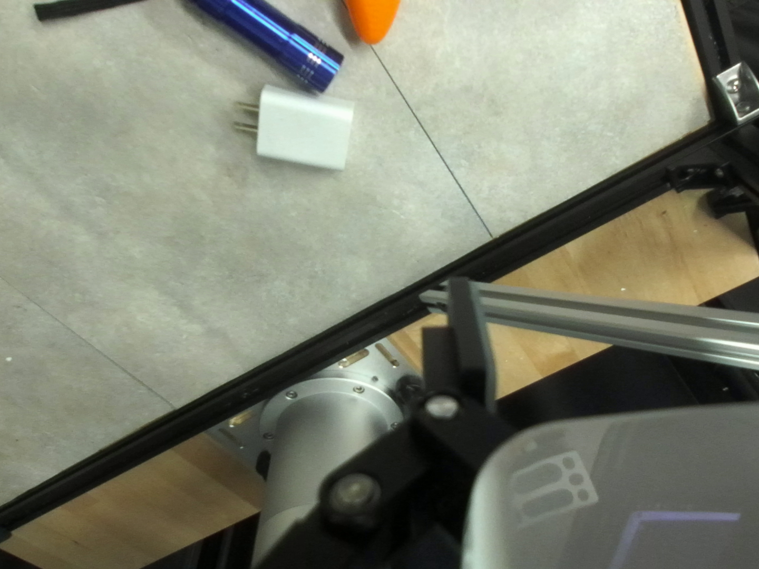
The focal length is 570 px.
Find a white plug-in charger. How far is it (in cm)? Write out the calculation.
Position in the image: (304, 121)
Edge pixels: (286, 160), (298, 93)
Apparent size = √((298 − 286)² + (160 − 93)²) = 68 px
Real size ≈ 4.2 cm
Depth = focal length × real size / apparent size = 570 × 4.2 / 68 = 35.2 cm
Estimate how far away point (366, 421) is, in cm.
46.5
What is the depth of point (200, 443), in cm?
49.9
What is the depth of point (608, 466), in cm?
7.5
